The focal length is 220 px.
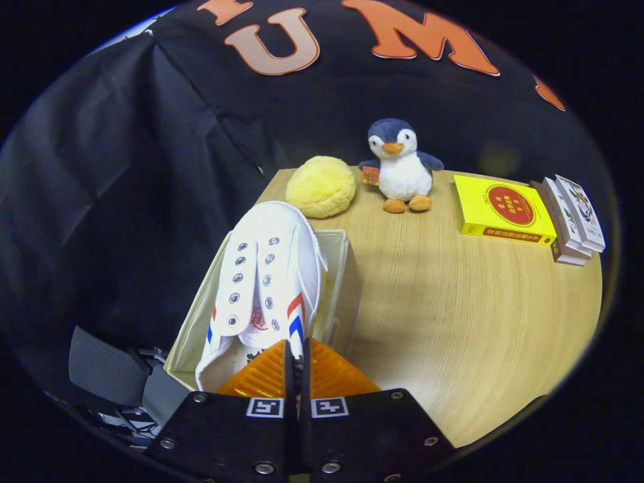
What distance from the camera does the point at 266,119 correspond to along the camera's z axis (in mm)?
735

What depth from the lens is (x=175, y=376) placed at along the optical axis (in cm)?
18.0

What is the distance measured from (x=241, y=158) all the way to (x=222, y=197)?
222 millimetres

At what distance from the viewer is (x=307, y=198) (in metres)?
0.449

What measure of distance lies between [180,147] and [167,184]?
187mm

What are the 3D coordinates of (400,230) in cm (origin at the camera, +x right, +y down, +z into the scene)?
(16.3, -2.7, 43.9)

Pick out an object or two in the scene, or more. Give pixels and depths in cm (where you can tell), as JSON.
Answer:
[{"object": "white canvas shoe", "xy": [267, 281], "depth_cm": 15.3}, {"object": "plush penguin", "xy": [400, 166], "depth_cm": 40.7}, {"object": "yellow book", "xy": [502, 210]}, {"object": "wooden desk", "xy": [463, 321], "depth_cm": 28.6}, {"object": "fluffy yellow ball", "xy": [321, 186], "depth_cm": 43.5}, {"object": "storage box", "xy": [345, 268], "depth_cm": 23.9}]

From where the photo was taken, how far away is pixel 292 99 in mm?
605

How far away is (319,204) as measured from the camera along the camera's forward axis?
17.87 inches

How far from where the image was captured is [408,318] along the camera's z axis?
321 mm

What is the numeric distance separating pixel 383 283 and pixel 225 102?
3.078ft

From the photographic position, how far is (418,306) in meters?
0.329

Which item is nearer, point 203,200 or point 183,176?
point 183,176

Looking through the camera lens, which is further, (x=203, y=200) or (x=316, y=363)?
(x=203, y=200)

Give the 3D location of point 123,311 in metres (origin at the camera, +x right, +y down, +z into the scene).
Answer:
(-0.777, 0.314, 0.559)

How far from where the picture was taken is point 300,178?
453 millimetres

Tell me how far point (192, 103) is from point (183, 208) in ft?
1.767

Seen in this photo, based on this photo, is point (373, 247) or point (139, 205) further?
point (139, 205)
